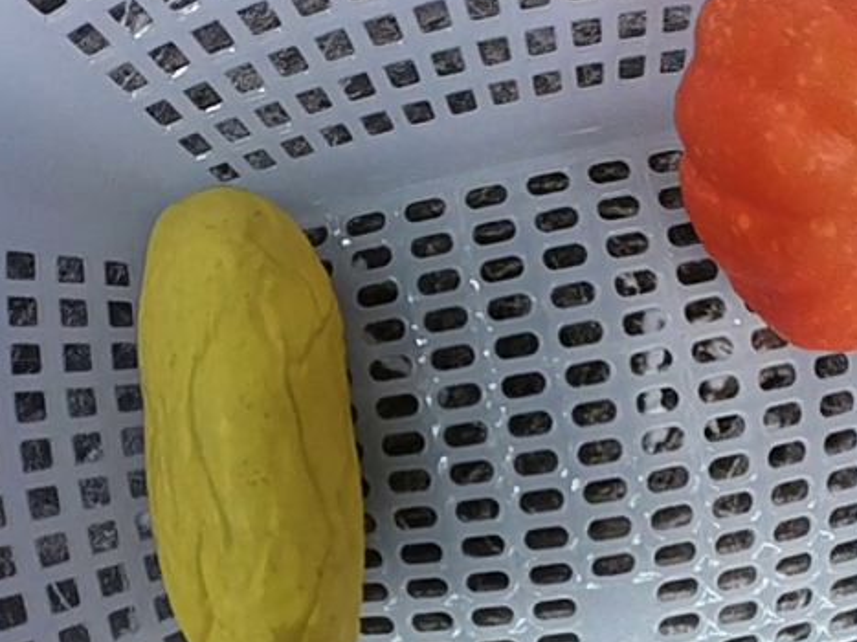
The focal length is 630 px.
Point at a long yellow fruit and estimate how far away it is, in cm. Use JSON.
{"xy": [250, 442], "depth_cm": 11.7}
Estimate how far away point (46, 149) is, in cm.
12.0
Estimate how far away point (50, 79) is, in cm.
10.8
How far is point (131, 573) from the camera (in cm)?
13.7
